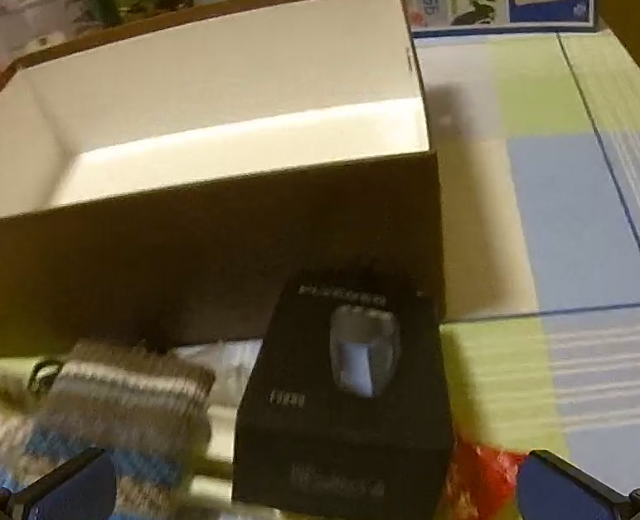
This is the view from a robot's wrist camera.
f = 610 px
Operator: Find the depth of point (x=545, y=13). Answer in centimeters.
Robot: 56
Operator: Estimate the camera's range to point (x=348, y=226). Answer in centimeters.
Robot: 30
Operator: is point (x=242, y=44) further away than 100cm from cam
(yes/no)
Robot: No.
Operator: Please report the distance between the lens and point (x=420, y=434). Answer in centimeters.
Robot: 21
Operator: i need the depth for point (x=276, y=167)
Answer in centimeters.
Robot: 48
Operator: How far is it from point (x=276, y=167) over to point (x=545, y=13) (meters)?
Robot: 0.32
